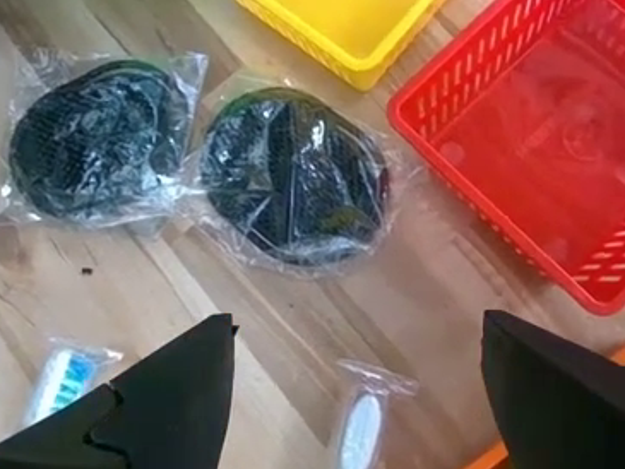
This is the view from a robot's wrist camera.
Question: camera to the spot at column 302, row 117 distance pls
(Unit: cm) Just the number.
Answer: 26.3

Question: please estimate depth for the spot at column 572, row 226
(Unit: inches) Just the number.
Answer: 10.0

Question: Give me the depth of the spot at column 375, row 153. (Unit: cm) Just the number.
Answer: 26.7

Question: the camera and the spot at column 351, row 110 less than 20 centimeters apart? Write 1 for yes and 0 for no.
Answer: 0

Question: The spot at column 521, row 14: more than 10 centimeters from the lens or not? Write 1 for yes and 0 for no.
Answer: 1

